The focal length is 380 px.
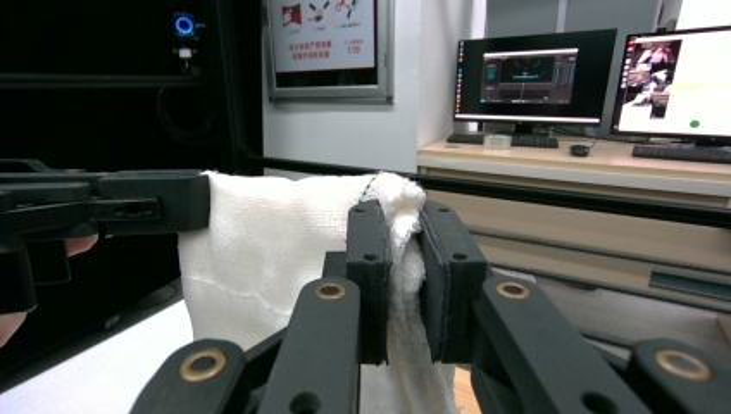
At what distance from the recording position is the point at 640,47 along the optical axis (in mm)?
1322

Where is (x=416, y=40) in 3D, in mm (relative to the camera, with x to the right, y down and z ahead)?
(186, -599, 1347)

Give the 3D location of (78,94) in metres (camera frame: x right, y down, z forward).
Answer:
(-0.922, -0.363, 1.197)

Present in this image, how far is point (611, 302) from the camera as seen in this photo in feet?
5.675

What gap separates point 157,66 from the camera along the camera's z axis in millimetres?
1388

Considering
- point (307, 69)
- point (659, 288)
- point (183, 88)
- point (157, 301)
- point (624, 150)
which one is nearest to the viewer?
point (659, 288)

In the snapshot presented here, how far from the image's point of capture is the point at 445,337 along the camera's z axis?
0.079 m

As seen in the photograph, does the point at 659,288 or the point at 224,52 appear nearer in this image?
the point at 659,288

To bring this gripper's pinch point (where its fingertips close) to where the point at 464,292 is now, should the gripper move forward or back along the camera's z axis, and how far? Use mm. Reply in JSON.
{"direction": "back", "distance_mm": 36}

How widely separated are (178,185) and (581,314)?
6.165ft

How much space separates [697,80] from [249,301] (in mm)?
1667

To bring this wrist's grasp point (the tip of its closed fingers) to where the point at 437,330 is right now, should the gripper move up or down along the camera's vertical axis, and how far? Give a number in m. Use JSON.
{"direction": "down", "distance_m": 0.020}

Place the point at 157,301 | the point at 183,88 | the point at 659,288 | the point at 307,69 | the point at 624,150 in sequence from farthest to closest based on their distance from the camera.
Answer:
the point at 157,301
the point at 307,69
the point at 183,88
the point at 624,150
the point at 659,288

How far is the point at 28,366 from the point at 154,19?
1.331m

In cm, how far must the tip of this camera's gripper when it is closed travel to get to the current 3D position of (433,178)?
107.3

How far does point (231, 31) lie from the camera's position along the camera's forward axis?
1.419 meters

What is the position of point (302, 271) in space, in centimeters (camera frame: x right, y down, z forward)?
(-2.4, 2.5, 14.5)

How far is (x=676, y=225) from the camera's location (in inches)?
44.55

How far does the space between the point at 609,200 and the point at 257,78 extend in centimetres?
125.7

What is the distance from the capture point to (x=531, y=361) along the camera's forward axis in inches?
2.04

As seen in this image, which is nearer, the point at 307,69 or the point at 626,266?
the point at 626,266

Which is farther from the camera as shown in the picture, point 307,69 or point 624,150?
point 307,69

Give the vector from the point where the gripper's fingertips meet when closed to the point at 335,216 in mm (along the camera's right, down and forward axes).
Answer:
(-19, -3, 14)

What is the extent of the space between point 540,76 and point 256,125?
119.7 centimetres

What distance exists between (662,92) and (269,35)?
155.1 centimetres

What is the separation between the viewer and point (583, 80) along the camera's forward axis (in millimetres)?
1470

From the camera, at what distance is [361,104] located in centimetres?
152.9
